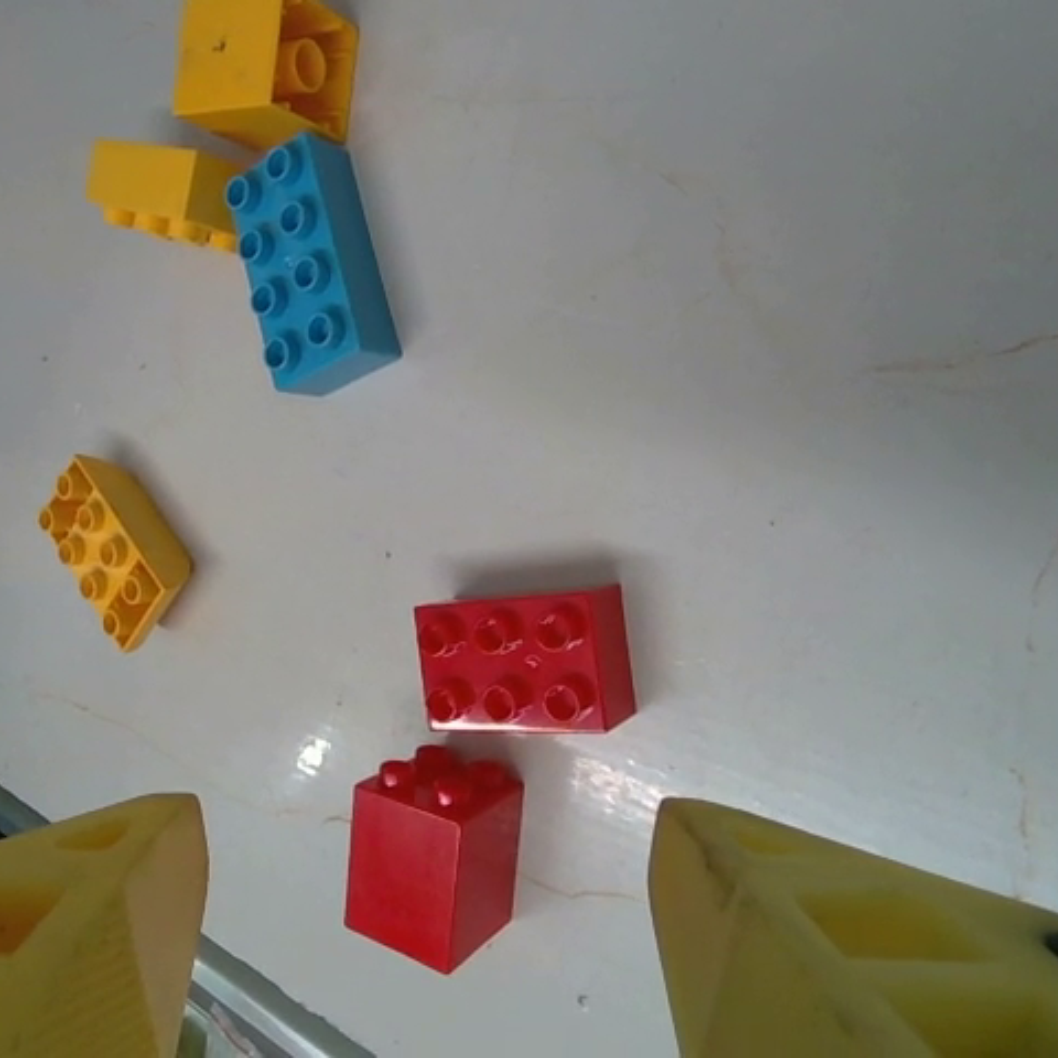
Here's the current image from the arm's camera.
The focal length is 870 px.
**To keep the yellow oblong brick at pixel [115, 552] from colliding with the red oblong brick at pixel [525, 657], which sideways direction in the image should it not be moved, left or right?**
right

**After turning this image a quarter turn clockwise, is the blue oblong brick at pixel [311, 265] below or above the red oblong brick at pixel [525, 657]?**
above

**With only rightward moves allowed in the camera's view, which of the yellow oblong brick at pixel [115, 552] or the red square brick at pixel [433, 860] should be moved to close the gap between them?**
the yellow oblong brick

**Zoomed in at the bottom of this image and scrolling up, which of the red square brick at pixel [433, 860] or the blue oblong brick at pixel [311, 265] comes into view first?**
the red square brick

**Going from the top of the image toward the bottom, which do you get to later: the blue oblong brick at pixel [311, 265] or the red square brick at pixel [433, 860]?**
the red square brick

